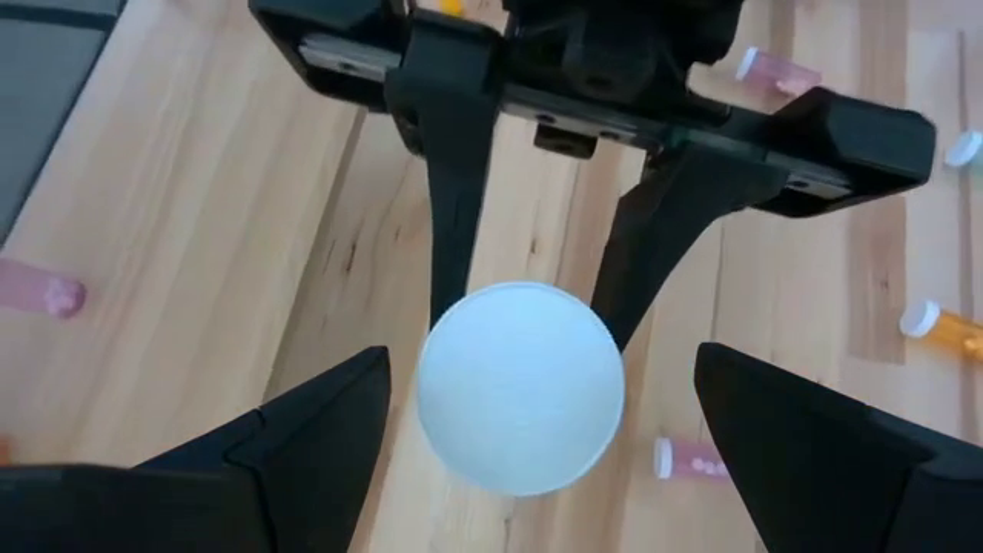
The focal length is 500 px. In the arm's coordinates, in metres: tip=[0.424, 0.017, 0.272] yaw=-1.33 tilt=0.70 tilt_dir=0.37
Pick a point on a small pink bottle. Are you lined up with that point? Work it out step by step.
Small pink bottle: at (687, 460)
Spot straight below the gripper: (542, 368)
Gap right in the image ≈ 0.093 m
Gap up in the image ≈ -0.020 m
Image right, in the arm's axes = (cos(yaw), sin(yaw)) = (cos(-1.33), sin(-1.33)) = (0.238, -0.971)
Image up, in the arm's axes = (-sin(yaw), cos(yaw)) = (0.971, 0.238)
Move = gap right * image right + gap up * image up = 0.093 * (0.238, -0.971) + (-0.020) * (0.971, 0.238) = (0.003, -0.095) m
Target = tip + move = (0.424, 0.017) + (0.003, -0.095) = (0.427, -0.078) m
Distance to move = sqrt(0.003^2 + (-0.095)^2) = 0.095 m
Lined up (within 0.02 m)? 0.095 >= 0.02, so no
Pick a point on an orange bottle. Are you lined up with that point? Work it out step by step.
Orange bottle: at (933, 324)
Spot straight below the gripper: (542, 368)
Gap right in the image ≈ 0.264 m
Gap up in the image ≈ 0.067 m
Image right, in the arm's axes = (cos(yaw), sin(yaw)) = (cos(-1.33), sin(-1.33)) = (0.238, -0.971)
Image up, in the arm's axes = (-sin(yaw), cos(yaw)) = (0.971, 0.238)
Move = gap right * image right + gap up * image up = 0.264 * (0.238, -0.971) + 0.067 * (0.971, 0.238) = (0.128, -0.240) m
Target = tip + move = (0.424, 0.017) + (0.128, -0.240) = (0.552, -0.223) m
Distance to move = sqrt(0.128^2 + (-0.240)^2) = 0.272 m
Lined up (within 0.02 m)? 0.272 >= 0.02, so no
